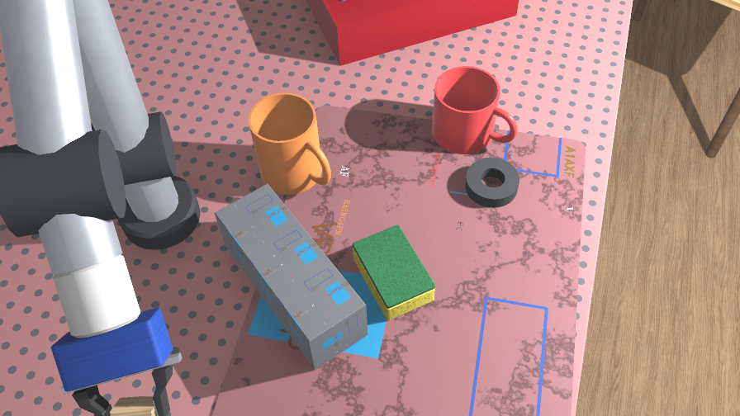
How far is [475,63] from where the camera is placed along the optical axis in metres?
1.129

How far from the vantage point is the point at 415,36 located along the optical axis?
1144mm

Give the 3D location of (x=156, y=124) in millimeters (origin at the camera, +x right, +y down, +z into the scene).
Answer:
(-239, -94, 834)

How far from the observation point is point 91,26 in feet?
2.335

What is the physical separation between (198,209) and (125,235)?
97mm

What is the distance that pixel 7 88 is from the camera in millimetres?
1121

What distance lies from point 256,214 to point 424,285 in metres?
0.214

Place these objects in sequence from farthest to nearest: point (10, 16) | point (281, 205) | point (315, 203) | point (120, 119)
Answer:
point (315, 203) → point (281, 205) → point (120, 119) → point (10, 16)

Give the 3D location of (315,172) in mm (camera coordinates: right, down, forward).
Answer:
(-71, -47, 983)

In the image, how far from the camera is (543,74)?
3.649ft

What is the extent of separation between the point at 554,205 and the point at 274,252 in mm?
374

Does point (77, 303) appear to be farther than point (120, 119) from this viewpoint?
No

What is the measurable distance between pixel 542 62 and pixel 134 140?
2.043 ft

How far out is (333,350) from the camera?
836 mm

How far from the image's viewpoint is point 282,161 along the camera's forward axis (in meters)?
0.932

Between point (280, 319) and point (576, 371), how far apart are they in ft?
1.123

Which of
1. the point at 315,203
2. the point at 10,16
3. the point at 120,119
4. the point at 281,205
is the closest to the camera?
the point at 10,16

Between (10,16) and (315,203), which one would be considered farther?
(315,203)

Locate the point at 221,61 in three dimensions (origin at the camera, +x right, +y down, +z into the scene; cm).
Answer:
(-22.8, -22.5, 114.5)

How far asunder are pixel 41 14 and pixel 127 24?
2.106 feet

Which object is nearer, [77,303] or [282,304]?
[77,303]

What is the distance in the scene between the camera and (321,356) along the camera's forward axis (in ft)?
2.715

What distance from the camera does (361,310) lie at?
0.809m
